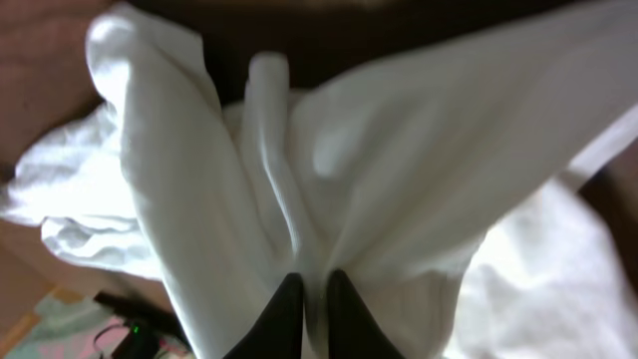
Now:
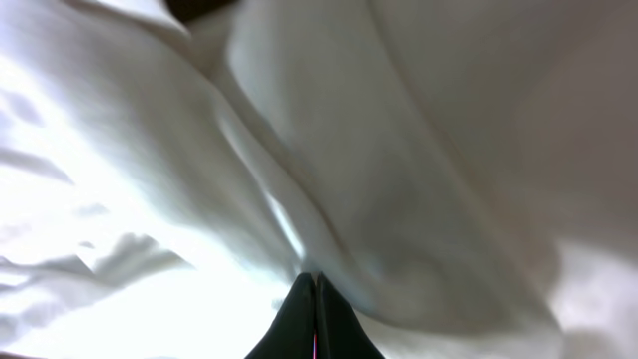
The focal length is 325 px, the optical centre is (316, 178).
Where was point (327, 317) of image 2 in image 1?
on the gripper
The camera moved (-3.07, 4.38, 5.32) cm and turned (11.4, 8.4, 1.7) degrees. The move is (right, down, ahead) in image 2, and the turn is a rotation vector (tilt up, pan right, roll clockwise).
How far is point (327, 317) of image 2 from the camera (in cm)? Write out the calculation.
In image 1: it moves with the camera, so can't triangulate
Depth ≈ 6.7 cm
